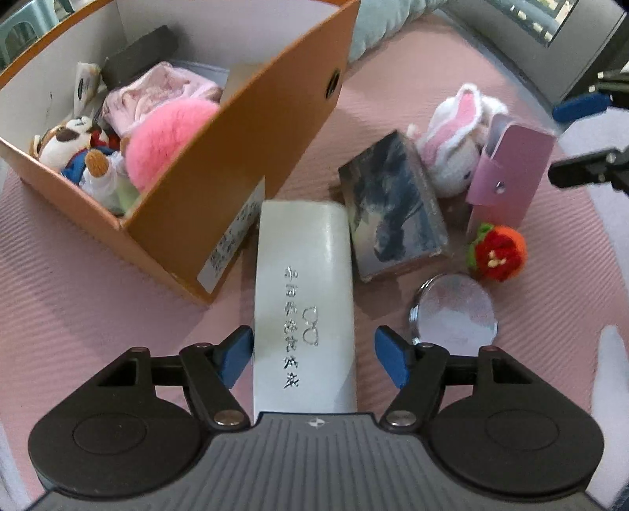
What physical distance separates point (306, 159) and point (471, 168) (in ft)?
0.40

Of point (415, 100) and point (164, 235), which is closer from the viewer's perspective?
point (164, 235)

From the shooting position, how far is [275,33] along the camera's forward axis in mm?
177

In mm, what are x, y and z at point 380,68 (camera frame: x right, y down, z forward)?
(70, -220, 271)

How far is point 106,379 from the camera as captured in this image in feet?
0.22

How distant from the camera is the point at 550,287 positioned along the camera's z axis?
209 mm

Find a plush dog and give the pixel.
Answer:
(67, 142)

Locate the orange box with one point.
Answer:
(220, 165)

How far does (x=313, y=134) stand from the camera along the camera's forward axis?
0.695 feet

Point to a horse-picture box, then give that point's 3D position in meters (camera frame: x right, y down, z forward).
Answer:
[393, 212], at (0.044, -0.030, 0.165)

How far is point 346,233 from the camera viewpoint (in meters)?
0.17

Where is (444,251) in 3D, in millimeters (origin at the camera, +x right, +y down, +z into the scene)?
(67, -6, 145)

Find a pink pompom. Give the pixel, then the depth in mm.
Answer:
(165, 142), 129 mm

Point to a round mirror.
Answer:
[452, 311]

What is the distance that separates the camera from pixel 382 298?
18.7cm

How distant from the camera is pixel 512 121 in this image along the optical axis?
141 mm

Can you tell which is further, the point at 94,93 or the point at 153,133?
the point at 94,93

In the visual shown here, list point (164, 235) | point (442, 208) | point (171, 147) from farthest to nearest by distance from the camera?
point (442, 208) → point (171, 147) → point (164, 235)

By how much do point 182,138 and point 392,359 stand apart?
0.476 feet

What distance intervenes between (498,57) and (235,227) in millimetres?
562

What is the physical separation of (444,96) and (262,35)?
0.685ft

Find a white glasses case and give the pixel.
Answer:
(303, 275)

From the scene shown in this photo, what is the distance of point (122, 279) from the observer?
16.2cm
